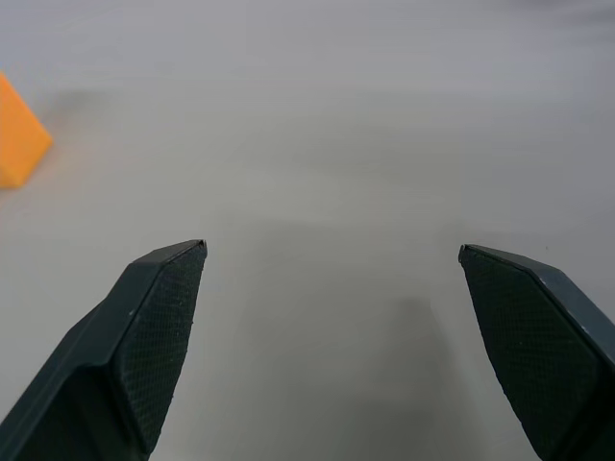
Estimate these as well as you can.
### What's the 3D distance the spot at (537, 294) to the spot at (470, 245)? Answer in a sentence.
Measured in 3D, the distance from the spot at (537, 294) to the spot at (470, 245) is 3.3 cm.

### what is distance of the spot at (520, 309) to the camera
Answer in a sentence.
Looking through the camera, the spot at (520, 309) is about 7.3 cm away.

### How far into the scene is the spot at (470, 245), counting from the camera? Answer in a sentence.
The camera is separated from the spot at (470, 245) by 10.1 cm.

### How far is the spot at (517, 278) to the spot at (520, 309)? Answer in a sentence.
The 3D distance between the spot at (517, 278) and the spot at (520, 309) comes to 0.6 cm.

